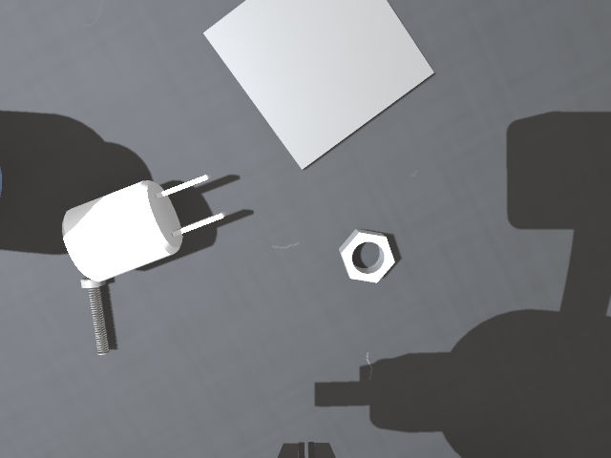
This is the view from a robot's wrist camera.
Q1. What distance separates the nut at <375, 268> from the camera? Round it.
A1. It's roughly 17 cm from the lens.

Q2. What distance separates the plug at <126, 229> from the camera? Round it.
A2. It's roughly 14 cm from the lens.

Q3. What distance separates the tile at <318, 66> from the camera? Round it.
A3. It's roughly 16 cm from the lens.

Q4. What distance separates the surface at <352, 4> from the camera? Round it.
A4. It's roughly 16 cm from the lens.

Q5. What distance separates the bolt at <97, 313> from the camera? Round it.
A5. It's roughly 17 cm from the lens.

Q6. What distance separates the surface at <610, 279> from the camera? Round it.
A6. It's roughly 18 cm from the lens.

